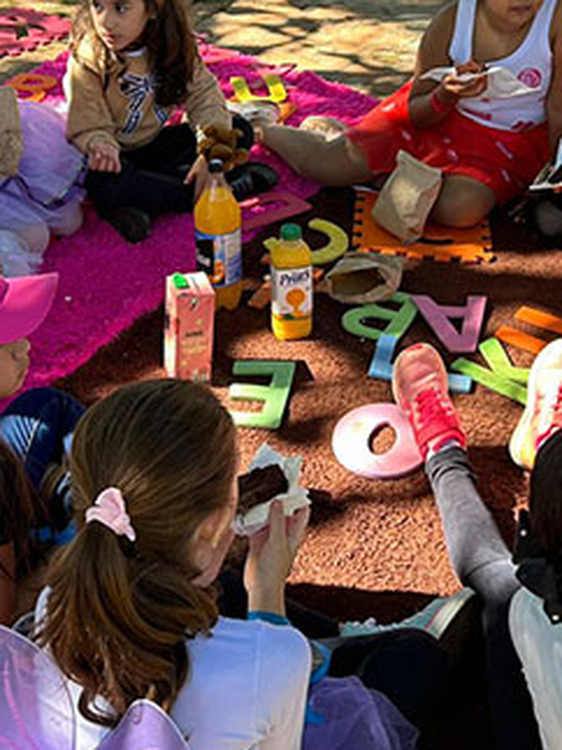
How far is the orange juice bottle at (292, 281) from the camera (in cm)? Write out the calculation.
Edge pixels: (287, 223), (296, 341)
Physical span ≈ 37.4 cm
Span in pixels = √((296 - 287)² + (341 - 223)²) = 118 px
Focal length ≈ 1220 px
Distance = focal length × physical span / span in pixels = 1220 × 37.4 / 118 = 386.7 cm
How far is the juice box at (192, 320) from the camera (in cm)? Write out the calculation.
Edge pixels: (191, 272), (186, 380)
Physical span ≈ 31.6 cm
Span in pixels = √((191 - 186)² + (380 - 272)²) = 108 px
Distance = focal length × physical span / span in pixels = 1220 × 31.6 / 108 = 357.0 cm
